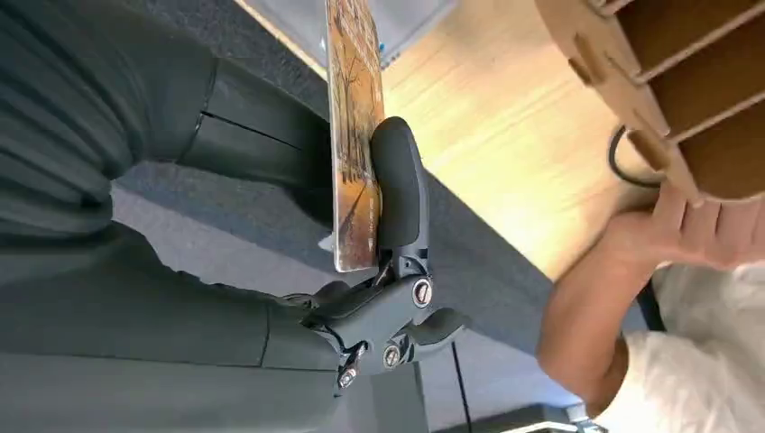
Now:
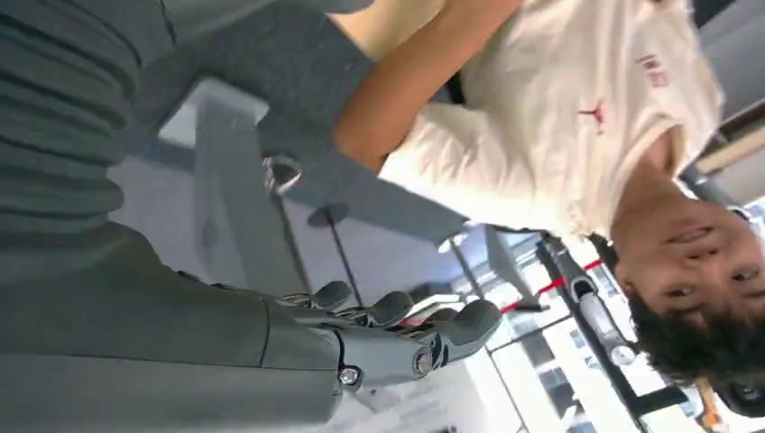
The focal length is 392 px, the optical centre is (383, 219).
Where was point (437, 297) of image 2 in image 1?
[552, 423]
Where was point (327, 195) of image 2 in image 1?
[454, 306]
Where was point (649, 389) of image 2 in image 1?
out of view
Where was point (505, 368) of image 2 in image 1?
out of view
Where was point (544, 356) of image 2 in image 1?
out of view
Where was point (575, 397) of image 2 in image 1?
out of view
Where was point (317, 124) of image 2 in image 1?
[460, 246]
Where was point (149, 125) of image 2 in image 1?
[314, 234]
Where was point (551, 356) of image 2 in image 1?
out of view
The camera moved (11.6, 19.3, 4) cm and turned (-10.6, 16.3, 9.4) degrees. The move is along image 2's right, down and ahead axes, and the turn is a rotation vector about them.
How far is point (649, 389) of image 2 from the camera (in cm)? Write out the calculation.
Same point in image 1: out of view, so can't triangulate
Depth ≈ 400.0 cm
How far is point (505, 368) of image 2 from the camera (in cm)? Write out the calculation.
Same point in image 1: out of view, so can't triangulate
Depth ≈ 470.9 cm
